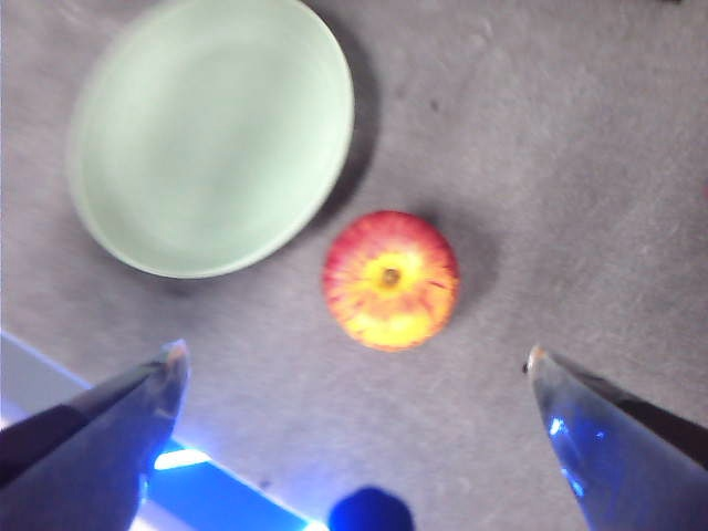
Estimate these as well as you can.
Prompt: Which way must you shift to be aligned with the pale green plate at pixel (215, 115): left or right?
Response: I'd say left.

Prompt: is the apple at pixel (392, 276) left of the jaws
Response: no

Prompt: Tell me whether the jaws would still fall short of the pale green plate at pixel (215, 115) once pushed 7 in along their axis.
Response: yes

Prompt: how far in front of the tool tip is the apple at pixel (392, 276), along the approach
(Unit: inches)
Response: Roughly 4.0 in.

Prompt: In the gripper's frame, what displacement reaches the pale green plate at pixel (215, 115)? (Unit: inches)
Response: You'd move 4.0 in left, 1.7 in up and 9.7 in forward.

